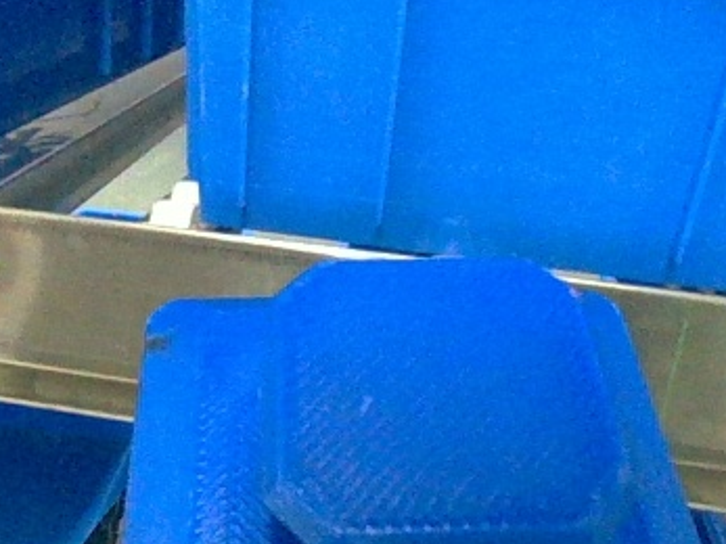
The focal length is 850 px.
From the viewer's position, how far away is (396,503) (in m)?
0.06

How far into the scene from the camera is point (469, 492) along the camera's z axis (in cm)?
6.1

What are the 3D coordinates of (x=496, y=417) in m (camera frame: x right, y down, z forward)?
(0.010, 0.011, 0.066)

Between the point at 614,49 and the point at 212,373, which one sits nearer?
the point at 212,373

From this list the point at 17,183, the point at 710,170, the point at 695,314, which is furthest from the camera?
the point at 17,183

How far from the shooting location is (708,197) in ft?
1.21

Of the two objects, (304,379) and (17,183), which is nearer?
(304,379)

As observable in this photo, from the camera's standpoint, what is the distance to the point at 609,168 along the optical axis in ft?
1.20

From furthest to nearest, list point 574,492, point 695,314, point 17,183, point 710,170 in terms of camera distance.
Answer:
point 17,183, point 710,170, point 695,314, point 574,492

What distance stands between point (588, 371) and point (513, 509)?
0.02m

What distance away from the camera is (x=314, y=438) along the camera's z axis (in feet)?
0.21

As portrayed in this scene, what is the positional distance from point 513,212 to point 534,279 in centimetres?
30.4

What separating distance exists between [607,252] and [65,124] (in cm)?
34.9

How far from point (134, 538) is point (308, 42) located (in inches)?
12.50

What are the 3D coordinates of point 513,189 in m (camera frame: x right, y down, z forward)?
(0.064, -0.035, 0.373)

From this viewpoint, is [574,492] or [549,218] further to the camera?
[549,218]

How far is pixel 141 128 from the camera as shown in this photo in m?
0.61

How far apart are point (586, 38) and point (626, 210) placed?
7.5 cm

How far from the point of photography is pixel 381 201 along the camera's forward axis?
14.90 inches

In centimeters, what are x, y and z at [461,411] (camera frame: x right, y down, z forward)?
(0.8, 1.1, 6.6)

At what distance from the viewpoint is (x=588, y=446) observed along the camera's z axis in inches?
2.56

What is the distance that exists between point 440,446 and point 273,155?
0.33 m

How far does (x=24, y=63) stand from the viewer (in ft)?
1.66
